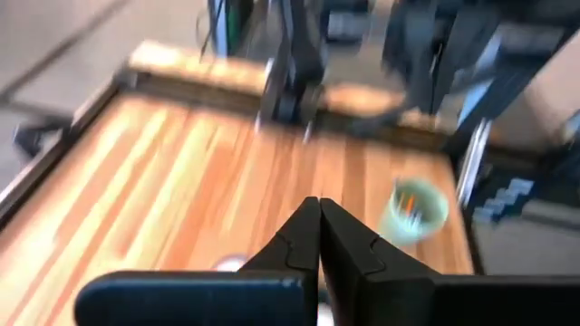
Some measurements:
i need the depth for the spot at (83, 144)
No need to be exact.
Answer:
54 cm
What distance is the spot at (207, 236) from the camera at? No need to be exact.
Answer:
46 cm
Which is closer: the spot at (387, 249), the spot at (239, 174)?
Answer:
The spot at (387, 249)
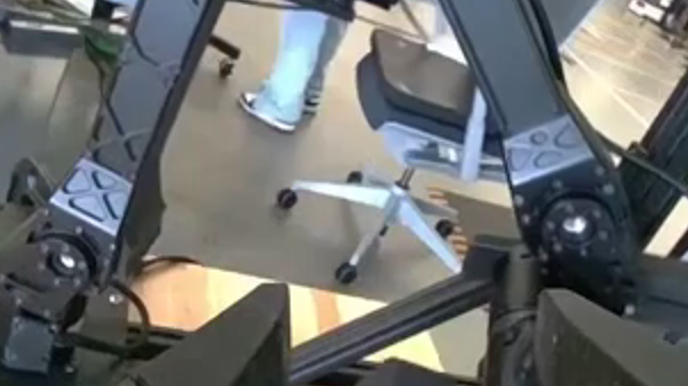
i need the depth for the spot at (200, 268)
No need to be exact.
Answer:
69 cm
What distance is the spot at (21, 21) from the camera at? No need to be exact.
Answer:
236 cm
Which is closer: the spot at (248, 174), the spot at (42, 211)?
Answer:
The spot at (42, 211)
